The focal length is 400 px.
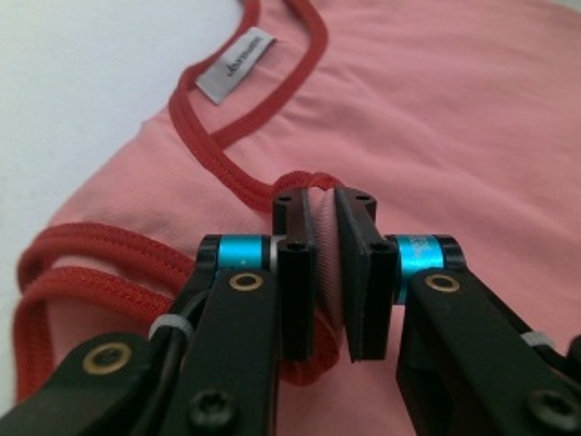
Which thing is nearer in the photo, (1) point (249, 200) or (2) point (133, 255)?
(2) point (133, 255)

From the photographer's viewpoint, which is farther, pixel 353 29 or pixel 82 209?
pixel 353 29

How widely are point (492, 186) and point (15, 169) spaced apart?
0.648ft

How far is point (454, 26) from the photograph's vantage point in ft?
0.768

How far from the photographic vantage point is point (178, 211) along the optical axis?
0.123 m

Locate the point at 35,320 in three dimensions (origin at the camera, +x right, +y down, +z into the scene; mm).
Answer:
(-66, 27, 100)

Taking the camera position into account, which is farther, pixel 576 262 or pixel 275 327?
pixel 576 262

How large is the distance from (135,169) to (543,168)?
0.542 ft

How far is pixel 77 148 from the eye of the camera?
0.559ft

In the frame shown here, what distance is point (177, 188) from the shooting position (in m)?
0.132

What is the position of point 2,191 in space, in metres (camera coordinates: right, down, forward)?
(-0.116, -0.011, 0.156)

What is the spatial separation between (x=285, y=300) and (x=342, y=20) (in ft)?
0.643

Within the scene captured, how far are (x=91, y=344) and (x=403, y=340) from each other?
0.184ft

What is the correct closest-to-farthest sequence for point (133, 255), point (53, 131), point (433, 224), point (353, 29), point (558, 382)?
1. point (558, 382)
2. point (133, 255)
3. point (433, 224)
4. point (53, 131)
5. point (353, 29)

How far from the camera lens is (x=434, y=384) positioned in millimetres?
72

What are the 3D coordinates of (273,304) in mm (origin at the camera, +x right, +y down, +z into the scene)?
(-3, 14, 66)

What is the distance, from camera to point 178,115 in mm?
173

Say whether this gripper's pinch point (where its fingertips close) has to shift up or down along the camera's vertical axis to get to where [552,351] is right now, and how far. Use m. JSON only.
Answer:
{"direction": "down", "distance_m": 0.019}

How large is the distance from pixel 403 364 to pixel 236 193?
0.283 ft

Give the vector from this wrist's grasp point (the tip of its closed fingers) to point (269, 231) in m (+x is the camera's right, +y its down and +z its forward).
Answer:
(-0.015, 0.002, 0.017)

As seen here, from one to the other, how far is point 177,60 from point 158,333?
18.0cm

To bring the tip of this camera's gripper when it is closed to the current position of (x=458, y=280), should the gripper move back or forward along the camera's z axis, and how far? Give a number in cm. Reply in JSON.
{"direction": "back", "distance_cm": 3.7}

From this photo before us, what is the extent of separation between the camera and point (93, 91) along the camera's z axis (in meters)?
0.191

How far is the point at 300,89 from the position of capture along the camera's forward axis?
193mm

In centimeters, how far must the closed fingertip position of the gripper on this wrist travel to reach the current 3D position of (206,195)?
4.3

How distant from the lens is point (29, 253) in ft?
0.357

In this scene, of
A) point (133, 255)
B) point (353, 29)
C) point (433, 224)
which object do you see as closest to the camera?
point (133, 255)
